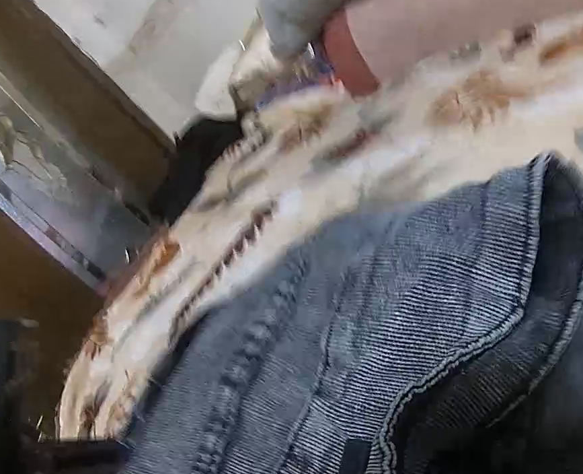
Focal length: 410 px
Input: Let me know the depth of the point at 97,283.
Output: From the lens, the point at 97,283 is about 1.29 meters away.
Input: how far away is the point at 85,113 from the camera in this shot
Output: Judging by eye, the point at 85,113 is 1.33 meters from the camera.
Input: Along the viewing direction, how far away is the point at 249,130?
Output: In this image, the depth of the point at 249,130 is roughly 0.97 meters.
Input: Quick one: depth of the point at 265,264?
Output: Measured from the camera, the point at 265,264 is 0.42 meters away.
Input: In this picture, how far from the camera is the point at 505,42?
Output: The estimated depth of the point at 505,42 from the camera is 0.50 meters.
Input: What is the distance between the camera and the point at 156,157?
Output: The camera is separated from the point at 156,157 by 1.48 meters.
Input: what is distance between the point at 249,130 and the point at 97,283
Output: The distance of the point at 249,130 from the point at 97,283 is about 0.74 meters.
